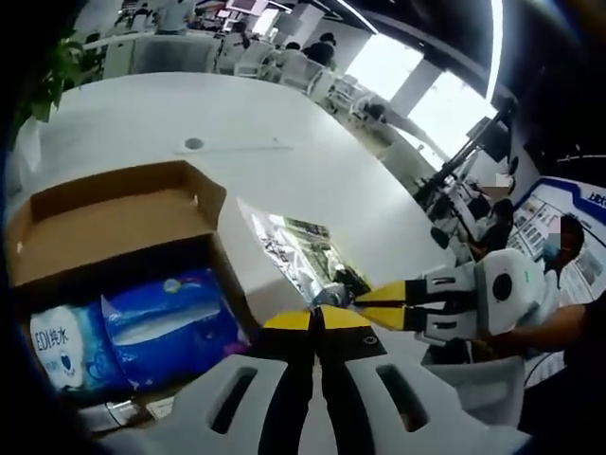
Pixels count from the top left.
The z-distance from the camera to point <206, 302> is 5.8 in.
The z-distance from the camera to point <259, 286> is 9.5 in.
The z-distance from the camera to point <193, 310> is 5.3 in.
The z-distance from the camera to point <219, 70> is 68.5 in.
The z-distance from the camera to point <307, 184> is 16.9 in.
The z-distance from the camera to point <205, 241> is 6.3 in.
